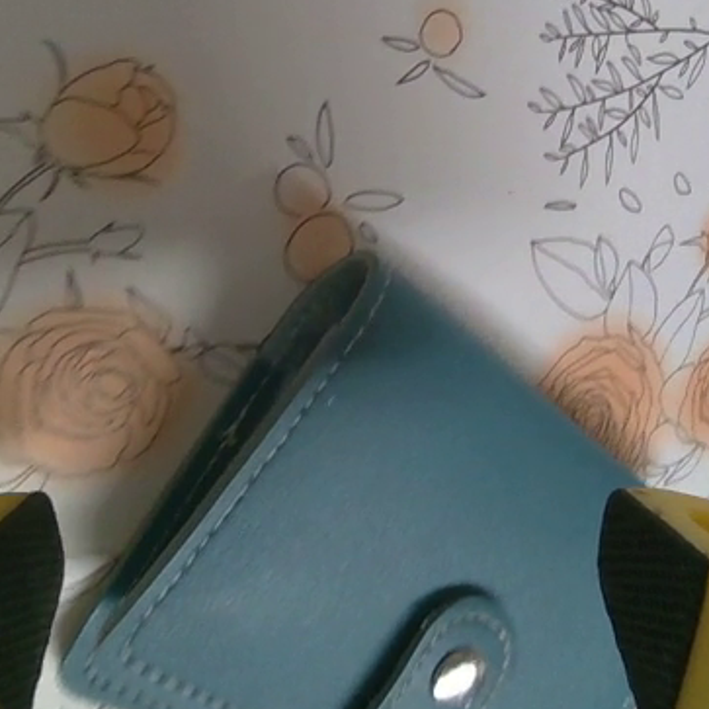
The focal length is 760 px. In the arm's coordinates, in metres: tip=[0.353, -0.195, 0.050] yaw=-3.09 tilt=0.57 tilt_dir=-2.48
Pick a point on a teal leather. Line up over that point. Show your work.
Teal leather: at (383, 508)
Spot straight below the gripper: (278, 477)
Error right in the picture ≈ 0.017 m
Error up in the picture ≈ -0.009 m
Picture right, in the arm's axes = (cos(yaw), sin(yaw)) = (cos(-3.09), sin(-3.09)) = (-0.999, -0.052)
Picture up, in the arm's axes = (-sin(yaw), cos(yaw)) = (0.052, -0.999)
Move = error right · picture right + error up · picture up = 0.017 · (-0.999, -0.052) + (-0.009) · (0.052, -0.999) = (-0.017, 0.008) m
Goal = tip + move = (0.353, -0.195) + (-0.017, 0.008) = (0.336, -0.187) m
Distance to move = √((-0.017)² + 0.008²) = 0.019 m
Lined up before the move (within 0.02 m)? 0.019 < 0.02, so yes
